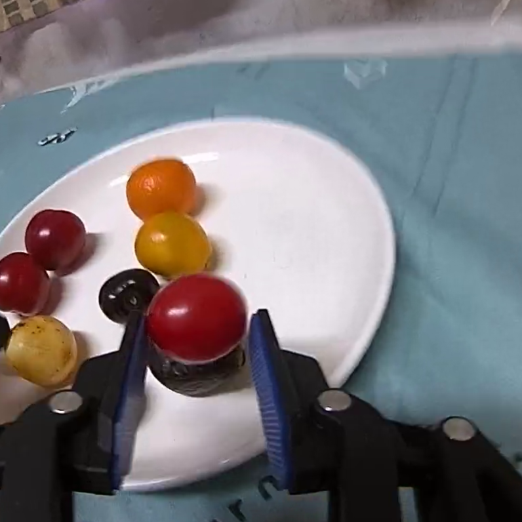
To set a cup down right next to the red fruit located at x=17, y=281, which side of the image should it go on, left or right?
left

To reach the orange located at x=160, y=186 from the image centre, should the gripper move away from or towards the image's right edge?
away from

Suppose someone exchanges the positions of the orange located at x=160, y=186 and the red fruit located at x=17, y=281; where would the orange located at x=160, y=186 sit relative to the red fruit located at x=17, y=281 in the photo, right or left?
left

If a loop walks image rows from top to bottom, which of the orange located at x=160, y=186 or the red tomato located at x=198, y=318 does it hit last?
the red tomato

